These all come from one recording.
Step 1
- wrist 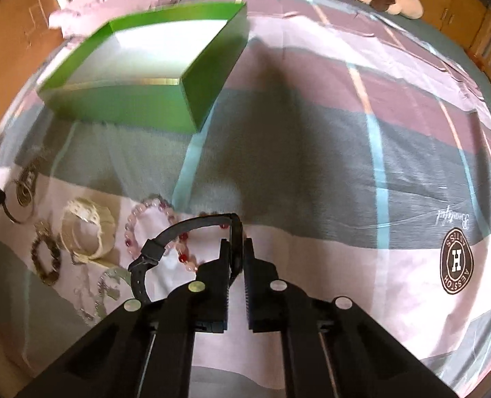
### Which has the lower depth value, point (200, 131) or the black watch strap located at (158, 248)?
The black watch strap located at (158, 248).

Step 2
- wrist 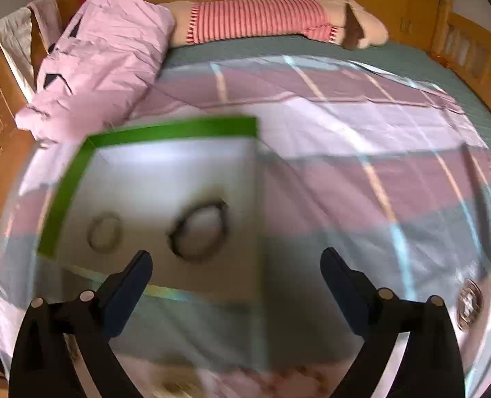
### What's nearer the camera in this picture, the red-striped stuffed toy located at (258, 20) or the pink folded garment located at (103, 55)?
The pink folded garment.

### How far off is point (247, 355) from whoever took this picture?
17.3 centimetres.

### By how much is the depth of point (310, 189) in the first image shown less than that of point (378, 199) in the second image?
6.9 centimetres.

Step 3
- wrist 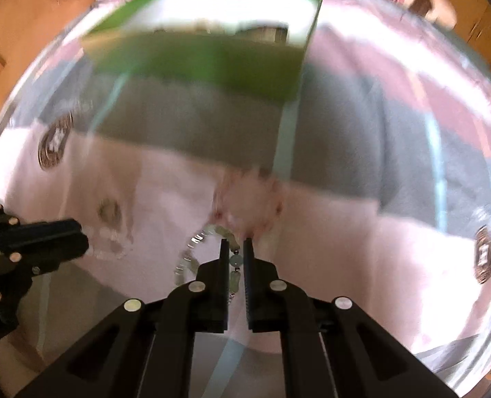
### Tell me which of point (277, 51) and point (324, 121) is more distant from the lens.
Point (324, 121).

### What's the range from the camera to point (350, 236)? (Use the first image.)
16.8 centimetres.

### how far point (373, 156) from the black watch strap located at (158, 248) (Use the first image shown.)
22.0 centimetres.

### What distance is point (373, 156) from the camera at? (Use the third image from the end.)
19.5 centimetres.

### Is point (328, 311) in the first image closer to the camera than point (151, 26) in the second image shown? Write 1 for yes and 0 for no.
1

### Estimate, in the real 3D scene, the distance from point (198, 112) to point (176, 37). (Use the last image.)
7.7 centimetres.

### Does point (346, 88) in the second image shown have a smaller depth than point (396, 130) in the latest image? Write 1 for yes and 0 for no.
0

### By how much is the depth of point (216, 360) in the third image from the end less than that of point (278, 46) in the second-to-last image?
40.8 centimetres.

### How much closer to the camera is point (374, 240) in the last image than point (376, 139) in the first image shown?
4.6 centimetres.

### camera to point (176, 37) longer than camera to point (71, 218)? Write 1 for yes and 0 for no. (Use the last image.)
0

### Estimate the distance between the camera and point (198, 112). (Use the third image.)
18.7 centimetres.

